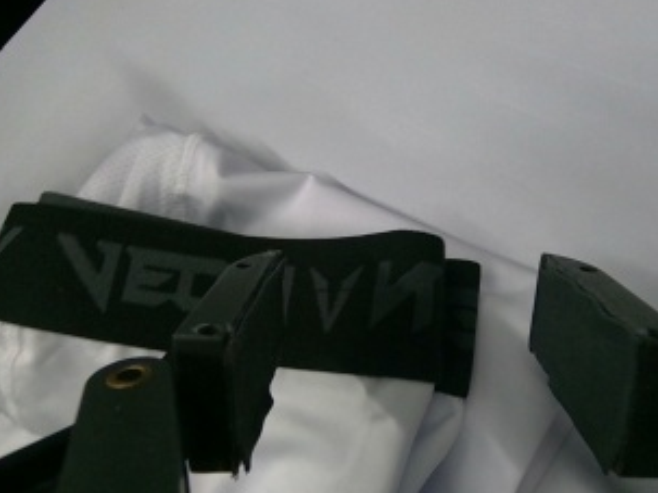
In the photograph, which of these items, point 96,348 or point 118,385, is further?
point 96,348

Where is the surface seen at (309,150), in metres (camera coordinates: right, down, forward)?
(-0.008, -0.040, 0.201)

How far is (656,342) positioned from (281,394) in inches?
3.90

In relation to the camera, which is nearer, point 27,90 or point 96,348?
point 96,348

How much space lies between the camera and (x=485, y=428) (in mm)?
123

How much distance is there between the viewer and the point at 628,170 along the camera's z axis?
0.130 metres

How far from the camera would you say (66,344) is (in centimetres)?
15.8

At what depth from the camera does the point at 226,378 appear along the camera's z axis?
64 millimetres

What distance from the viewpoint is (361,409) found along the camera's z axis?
0.429 ft

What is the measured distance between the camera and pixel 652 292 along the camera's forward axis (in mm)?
115

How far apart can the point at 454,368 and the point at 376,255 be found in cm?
3.9

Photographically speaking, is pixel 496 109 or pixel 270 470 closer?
pixel 270 470

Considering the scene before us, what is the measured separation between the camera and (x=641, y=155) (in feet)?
0.425

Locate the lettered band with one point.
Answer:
[122,279]

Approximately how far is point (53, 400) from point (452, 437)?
5.01 inches

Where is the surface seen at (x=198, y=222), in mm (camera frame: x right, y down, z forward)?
(-49, -9, 183)

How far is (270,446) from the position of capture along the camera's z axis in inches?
5.62

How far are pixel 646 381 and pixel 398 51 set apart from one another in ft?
0.551
